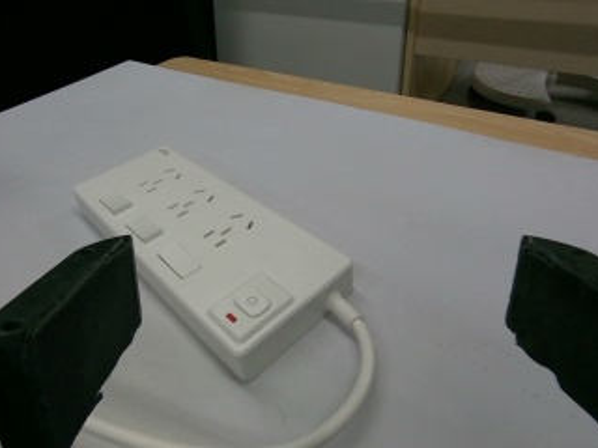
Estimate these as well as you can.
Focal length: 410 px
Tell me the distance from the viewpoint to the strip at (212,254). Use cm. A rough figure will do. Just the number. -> 24
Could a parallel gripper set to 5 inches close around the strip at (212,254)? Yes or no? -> Yes.
